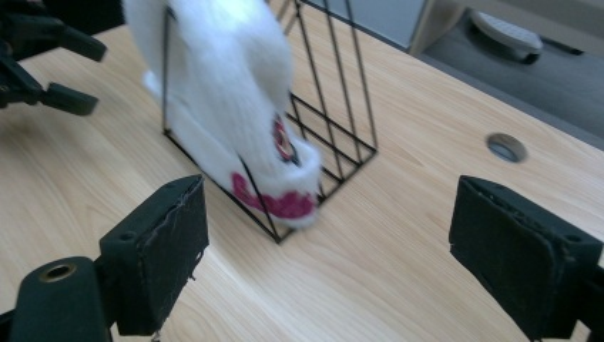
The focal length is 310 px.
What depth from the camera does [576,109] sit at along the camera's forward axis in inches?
52.95

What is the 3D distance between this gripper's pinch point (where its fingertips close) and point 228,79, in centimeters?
10.6

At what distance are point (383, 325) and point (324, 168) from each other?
0.160m

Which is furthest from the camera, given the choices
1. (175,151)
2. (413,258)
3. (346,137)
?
(346,137)

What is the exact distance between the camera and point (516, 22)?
112.3cm

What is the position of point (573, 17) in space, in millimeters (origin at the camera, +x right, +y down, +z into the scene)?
(899, -506, 1020)

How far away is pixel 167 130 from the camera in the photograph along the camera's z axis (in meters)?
0.356

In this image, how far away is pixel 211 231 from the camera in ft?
0.945

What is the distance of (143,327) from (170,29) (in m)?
0.197

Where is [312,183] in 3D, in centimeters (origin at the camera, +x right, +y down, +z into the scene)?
(0.9, 1.0, 26.0)

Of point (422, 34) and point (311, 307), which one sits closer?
point (311, 307)

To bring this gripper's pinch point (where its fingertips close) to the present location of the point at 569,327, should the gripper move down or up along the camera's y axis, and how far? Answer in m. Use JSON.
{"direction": "down", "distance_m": 0.026}

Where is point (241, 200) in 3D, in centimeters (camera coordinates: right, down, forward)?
(-5.8, 2.9, 30.0)

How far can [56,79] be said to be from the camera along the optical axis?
0.403 metres

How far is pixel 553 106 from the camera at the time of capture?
4.426 feet

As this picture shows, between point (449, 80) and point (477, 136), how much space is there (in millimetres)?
111

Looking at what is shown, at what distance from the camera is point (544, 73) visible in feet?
4.887

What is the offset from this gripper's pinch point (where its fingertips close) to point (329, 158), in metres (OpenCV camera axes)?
(0.023, -0.020, 0.237)

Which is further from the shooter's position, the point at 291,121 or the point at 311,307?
the point at 291,121

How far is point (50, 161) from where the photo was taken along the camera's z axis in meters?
0.323

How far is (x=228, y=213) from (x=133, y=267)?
0.243 metres

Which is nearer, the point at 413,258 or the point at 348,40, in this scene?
the point at 413,258

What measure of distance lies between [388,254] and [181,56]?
240mm

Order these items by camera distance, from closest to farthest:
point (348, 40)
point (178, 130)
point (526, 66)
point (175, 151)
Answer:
point (178, 130), point (175, 151), point (348, 40), point (526, 66)

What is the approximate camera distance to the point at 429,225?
1.005 feet

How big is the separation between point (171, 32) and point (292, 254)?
200 millimetres

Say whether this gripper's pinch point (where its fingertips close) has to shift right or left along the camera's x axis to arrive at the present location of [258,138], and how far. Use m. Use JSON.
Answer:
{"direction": "left", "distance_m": 0.038}
